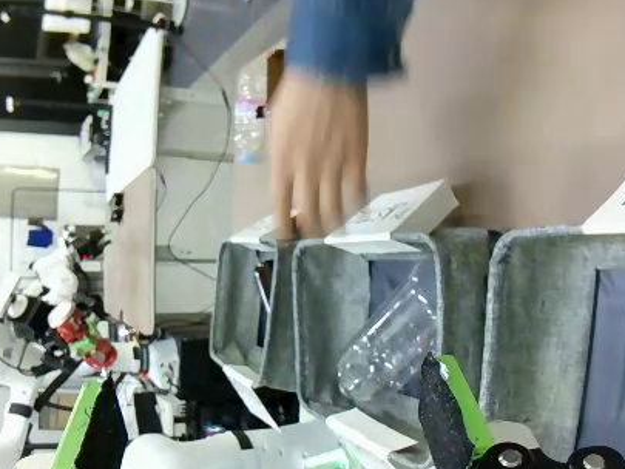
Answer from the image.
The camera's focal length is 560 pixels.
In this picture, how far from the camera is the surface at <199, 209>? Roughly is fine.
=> 2689 mm.
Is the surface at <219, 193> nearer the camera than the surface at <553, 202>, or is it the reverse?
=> The surface at <553, 202>.
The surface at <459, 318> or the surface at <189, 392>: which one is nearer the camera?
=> The surface at <459, 318>.
